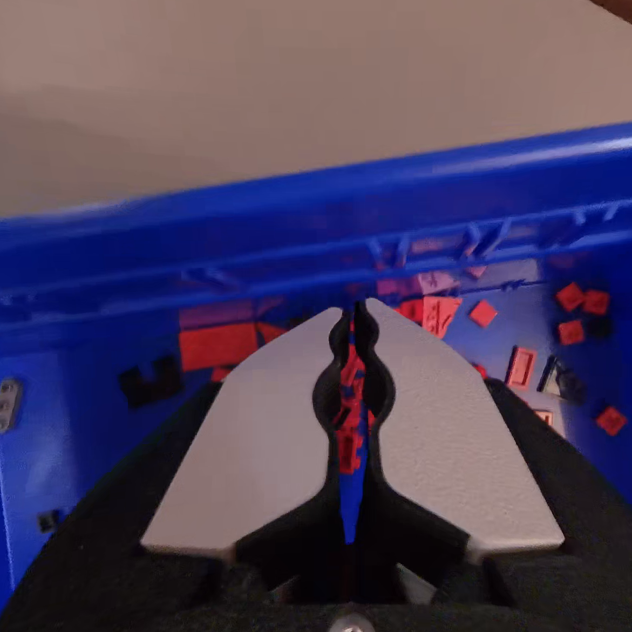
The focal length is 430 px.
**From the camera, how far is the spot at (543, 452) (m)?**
Roughly 0.073 m.

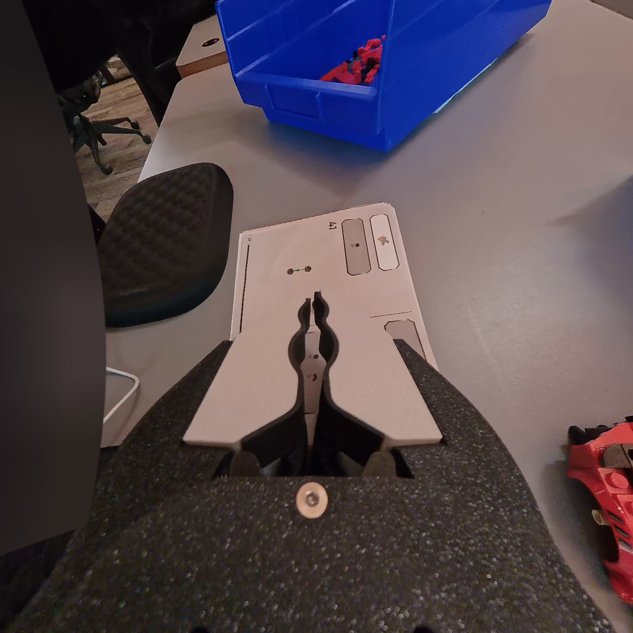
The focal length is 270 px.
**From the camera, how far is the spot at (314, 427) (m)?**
Roughly 0.146 m.

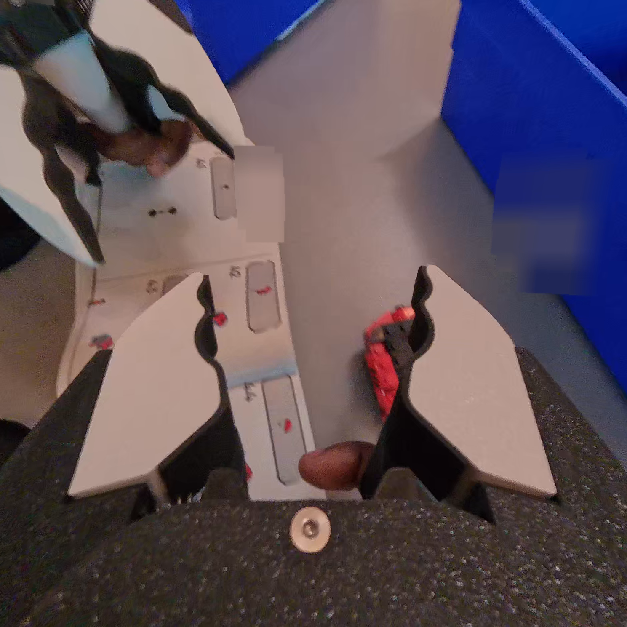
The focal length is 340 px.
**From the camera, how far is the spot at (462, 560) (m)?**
Roughly 0.048 m.

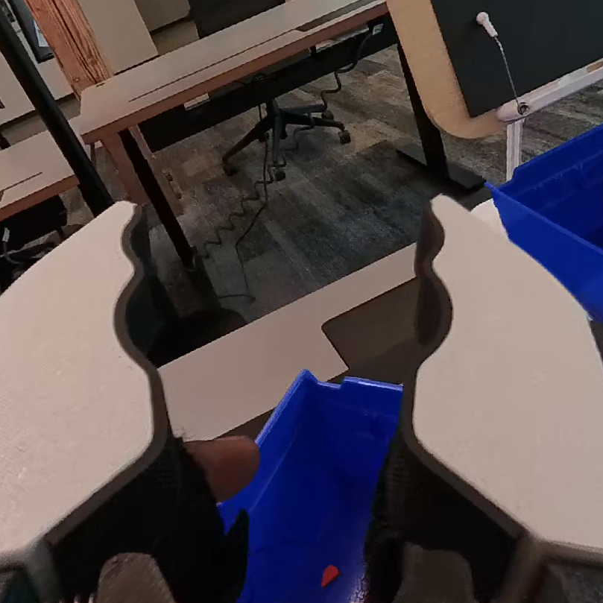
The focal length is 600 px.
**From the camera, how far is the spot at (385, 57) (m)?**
Roughly 3.797 m.

